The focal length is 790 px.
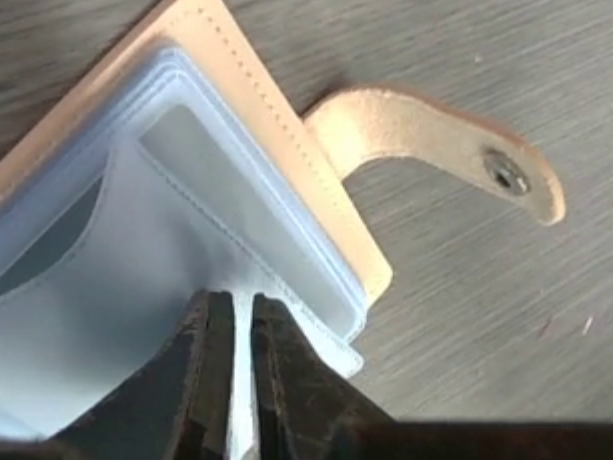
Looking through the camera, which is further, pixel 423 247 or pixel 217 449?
pixel 423 247

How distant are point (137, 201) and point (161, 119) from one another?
0.049 feet

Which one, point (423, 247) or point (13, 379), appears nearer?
point (13, 379)

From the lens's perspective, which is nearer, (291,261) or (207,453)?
(207,453)

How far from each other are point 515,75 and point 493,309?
0.086 meters

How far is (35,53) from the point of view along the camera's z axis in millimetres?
116

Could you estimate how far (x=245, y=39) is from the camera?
0.447ft

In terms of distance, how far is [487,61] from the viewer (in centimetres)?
18.8

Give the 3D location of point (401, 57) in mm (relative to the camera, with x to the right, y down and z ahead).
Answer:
(20, -37, 168)

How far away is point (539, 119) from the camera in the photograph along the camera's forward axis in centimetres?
21.6

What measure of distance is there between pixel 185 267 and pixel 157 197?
17 mm

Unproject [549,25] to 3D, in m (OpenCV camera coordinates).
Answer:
(0.060, -0.051, 0.197)

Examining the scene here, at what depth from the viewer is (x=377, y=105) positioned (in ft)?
0.515

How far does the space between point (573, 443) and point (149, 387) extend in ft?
0.229

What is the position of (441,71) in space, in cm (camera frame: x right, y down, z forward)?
(3.0, -3.6, 17.9)

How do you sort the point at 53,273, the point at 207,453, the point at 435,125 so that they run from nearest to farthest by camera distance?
the point at 207,453 < the point at 53,273 < the point at 435,125

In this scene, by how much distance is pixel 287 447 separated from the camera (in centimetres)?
7.7

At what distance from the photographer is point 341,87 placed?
16.1 cm

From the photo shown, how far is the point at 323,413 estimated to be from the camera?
8.9 centimetres

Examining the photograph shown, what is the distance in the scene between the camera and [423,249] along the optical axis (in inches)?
8.29

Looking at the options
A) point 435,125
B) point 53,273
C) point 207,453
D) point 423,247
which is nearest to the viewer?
point 207,453

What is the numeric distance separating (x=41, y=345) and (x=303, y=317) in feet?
0.202

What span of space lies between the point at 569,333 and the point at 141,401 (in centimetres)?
24.8
